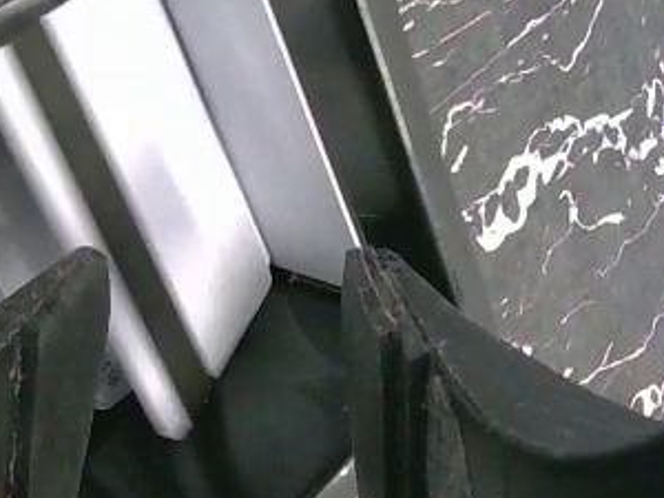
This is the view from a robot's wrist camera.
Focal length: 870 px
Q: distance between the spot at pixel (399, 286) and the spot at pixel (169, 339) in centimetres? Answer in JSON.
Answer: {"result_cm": 8.1}
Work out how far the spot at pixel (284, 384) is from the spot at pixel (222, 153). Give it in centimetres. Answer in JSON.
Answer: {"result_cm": 5.3}
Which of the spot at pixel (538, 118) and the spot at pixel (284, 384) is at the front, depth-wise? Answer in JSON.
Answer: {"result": "spot at pixel (284, 384)"}
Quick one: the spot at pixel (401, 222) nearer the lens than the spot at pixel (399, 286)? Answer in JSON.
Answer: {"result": false}
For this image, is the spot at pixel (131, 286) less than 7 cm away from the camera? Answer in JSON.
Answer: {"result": false}
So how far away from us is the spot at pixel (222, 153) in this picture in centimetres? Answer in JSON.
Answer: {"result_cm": 19.8}
